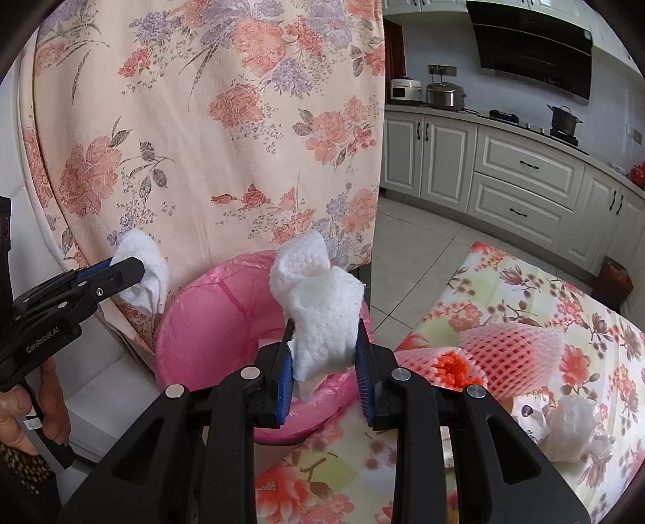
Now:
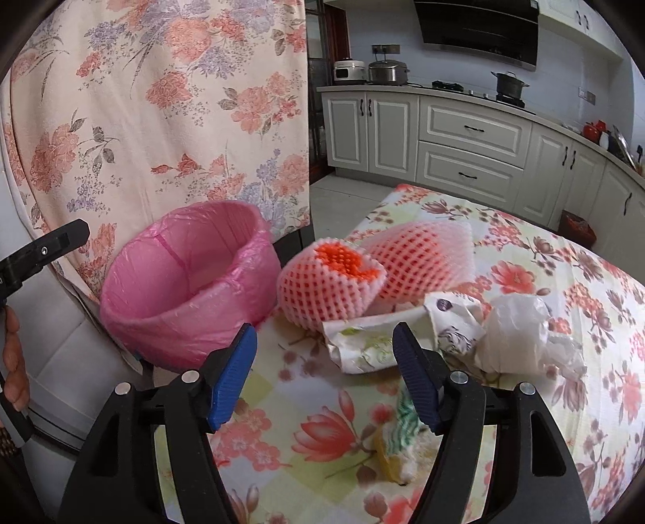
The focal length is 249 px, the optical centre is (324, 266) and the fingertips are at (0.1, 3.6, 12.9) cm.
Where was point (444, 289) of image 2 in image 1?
[527, 392]
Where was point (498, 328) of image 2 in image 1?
[561, 431]
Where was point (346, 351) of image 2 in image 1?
[445, 452]
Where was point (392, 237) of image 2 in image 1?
[490, 338]
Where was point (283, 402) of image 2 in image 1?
[367, 489]
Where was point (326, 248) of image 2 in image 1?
[445, 361]
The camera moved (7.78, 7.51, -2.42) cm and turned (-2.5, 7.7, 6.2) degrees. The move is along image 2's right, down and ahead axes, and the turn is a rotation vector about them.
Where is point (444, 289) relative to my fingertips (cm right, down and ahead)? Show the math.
In image 1: (527, 392)
Lens distortion: too large to triangulate
Estimated depth: about 21.8 cm
Right of the camera: about 11.5 cm
Down from the camera: about 2.2 cm
Offset = (right, down, depth) - fingertips = (11.5, 2.2, 21.8) - (0.1, 3.6, 12.9) = (11.4, -1.4, 8.9) cm
Would the fingertips close on that exact spot? no
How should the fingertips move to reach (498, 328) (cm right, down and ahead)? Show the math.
In image 1: (561, 431)
Lens distortion: too large to triangulate
Estimated depth: about 17.1 cm
Right of the camera: about 15.0 cm
Down from the camera: about 5.3 cm
Offset = (right, down, depth) - fingertips = (15.0, 5.3, 17.1) - (0.1, 3.6, 12.9) = (14.9, 1.7, 4.2) cm
Would the fingertips close on that exact spot? no
